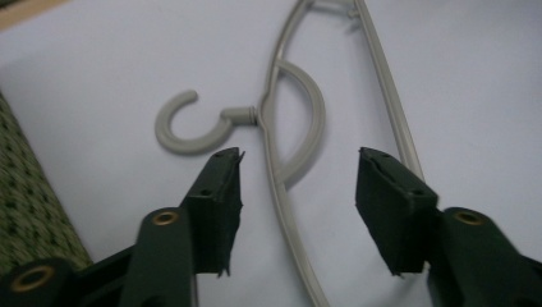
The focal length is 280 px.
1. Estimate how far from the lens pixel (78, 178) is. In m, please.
0.204 m.
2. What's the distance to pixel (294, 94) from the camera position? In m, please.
0.237 m.
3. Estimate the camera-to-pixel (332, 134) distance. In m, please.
0.213 m.
